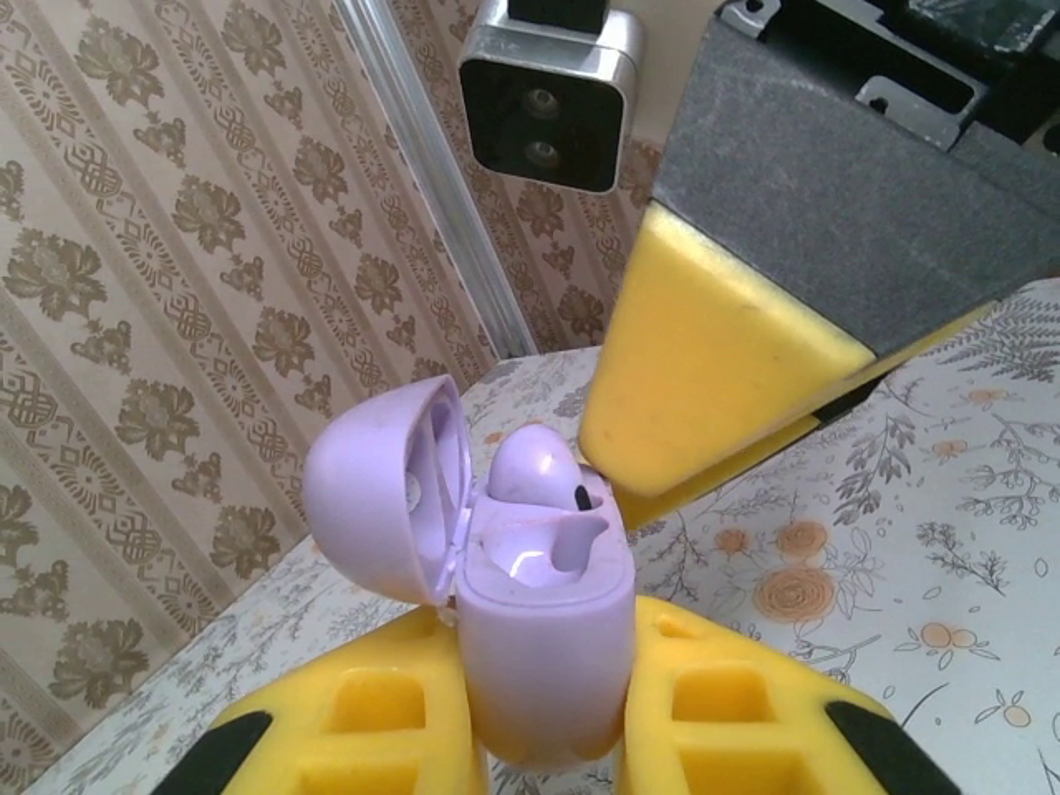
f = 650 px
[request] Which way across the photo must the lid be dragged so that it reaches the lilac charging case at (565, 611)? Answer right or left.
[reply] right
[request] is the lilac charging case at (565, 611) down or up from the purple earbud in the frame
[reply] down
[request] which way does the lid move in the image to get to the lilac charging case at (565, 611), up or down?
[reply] down
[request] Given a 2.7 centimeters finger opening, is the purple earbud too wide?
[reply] no
